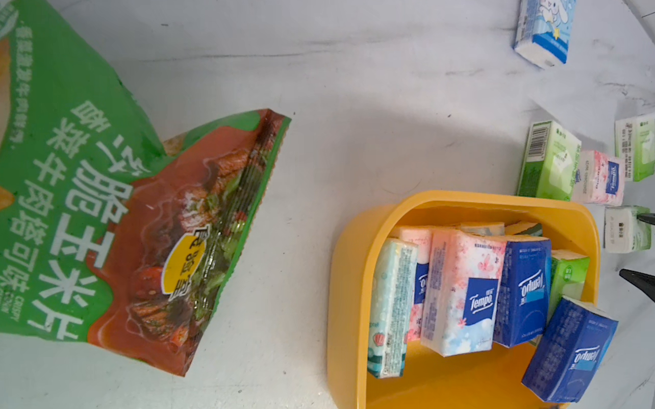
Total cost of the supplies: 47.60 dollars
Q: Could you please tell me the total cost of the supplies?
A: The total cost of the supplies is 47.60 dollars.
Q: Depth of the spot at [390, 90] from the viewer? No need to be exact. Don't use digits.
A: twenty-five centimetres
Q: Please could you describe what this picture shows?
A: A yellow bin holding several small tissue packs sits on a light surface, with more small packs beside it and a large green and reddish-brown snack bag on the left.
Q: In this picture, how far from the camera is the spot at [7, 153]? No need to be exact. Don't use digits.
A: twelve centimetres
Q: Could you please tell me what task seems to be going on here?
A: It looks like small tissue packs are being sorted into or out of a container.
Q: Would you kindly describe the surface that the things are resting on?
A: They are resting on a pale, whitish surface with grey marble-like veining.
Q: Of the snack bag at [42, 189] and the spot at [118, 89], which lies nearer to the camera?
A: the snack bag at [42, 189]
